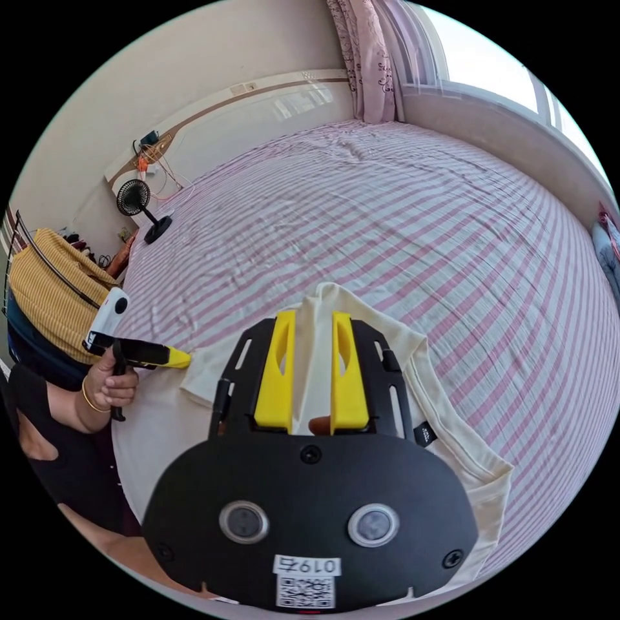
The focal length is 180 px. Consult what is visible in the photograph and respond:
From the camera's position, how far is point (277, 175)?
661 millimetres

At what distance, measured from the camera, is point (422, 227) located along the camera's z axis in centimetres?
33.0

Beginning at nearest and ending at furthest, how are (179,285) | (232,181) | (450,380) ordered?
(450,380) < (179,285) < (232,181)

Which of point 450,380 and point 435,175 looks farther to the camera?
point 435,175

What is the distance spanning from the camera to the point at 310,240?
391mm

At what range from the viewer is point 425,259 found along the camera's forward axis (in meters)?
0.290

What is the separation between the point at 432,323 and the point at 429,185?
0.482 m

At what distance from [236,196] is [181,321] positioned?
0.599 meters

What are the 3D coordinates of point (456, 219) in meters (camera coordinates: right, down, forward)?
(0.346, -0.227, 0.318)

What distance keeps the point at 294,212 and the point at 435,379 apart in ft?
1.656

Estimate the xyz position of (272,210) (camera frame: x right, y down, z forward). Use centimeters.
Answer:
(-12.3, -32.4, 50.1)

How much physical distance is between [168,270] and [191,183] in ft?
3.599

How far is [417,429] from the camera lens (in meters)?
0.163

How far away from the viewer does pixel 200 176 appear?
1.016 meters

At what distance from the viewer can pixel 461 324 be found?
0.217 metres

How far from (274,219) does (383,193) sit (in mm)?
318

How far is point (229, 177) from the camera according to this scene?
33.45 inches

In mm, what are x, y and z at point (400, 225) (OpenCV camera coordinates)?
(194, -197, 347)

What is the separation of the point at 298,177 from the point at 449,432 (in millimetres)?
842

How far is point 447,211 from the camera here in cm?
33.7

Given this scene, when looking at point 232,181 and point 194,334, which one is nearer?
point 194,334

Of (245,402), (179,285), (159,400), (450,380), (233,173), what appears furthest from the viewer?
(233,173)

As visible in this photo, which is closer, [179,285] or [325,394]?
[325,394]
